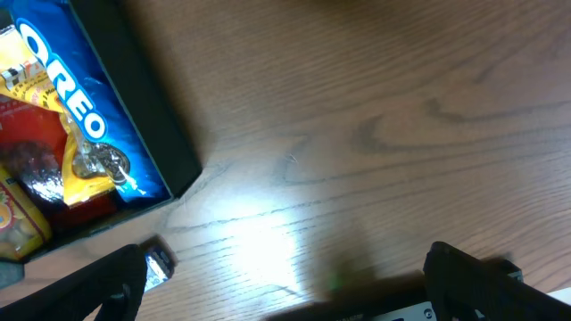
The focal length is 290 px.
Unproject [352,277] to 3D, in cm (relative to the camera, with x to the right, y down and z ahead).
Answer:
(8.1, 13.7, 33.2)

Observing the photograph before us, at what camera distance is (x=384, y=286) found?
0.34m

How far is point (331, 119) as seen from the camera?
0.29 meters

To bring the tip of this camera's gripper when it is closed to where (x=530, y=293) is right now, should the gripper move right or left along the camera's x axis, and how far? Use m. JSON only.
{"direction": "right", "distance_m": 0.053}

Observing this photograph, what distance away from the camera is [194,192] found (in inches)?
12.06

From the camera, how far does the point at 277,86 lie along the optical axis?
0.935 feet

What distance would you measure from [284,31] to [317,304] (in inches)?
11.87

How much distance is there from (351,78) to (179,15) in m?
0.17

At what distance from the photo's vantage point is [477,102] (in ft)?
0.96

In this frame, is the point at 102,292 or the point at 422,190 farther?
the point at 422,190

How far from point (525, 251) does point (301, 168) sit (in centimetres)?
27.8

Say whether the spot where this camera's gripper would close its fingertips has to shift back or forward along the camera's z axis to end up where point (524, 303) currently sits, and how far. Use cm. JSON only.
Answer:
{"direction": "back", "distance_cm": 3.5}

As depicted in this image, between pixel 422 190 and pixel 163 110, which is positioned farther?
pixel 422 190

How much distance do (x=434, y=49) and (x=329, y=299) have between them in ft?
0.96

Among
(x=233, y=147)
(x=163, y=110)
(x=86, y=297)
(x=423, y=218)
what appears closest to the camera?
(x=86, y=297)

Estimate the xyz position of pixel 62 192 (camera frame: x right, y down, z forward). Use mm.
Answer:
(-200, 30, 260)

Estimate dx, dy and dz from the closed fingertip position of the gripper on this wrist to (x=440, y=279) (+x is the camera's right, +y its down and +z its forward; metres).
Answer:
(0.047, 0.001, -0.010)

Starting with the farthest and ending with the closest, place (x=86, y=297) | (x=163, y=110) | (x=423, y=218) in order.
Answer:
(x=423, y=218) > (x=163, y=110) > (x=86, y=297)

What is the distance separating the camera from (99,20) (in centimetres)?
22.0

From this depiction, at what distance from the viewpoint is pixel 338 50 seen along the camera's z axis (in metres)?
0.28

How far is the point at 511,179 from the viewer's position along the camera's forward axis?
1.019ft

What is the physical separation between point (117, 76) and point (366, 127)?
0.23 meters

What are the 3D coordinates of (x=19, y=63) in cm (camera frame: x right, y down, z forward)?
(-21.4, -7.7, 23.3)

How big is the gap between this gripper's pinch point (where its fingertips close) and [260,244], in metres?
0.23

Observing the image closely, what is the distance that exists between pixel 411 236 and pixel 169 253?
0.27 m

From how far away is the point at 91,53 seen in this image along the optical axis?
0.672 feet

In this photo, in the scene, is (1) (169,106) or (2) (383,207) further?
(2) (383,207)
